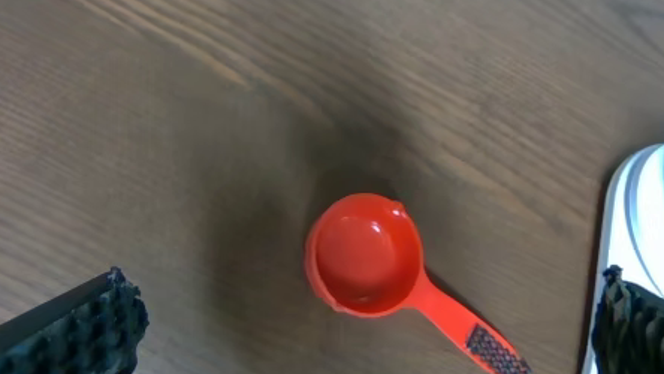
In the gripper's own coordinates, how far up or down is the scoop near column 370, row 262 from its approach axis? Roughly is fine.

It's 12 cm down.

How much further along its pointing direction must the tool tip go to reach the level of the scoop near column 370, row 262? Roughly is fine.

Estimated 15 cm.

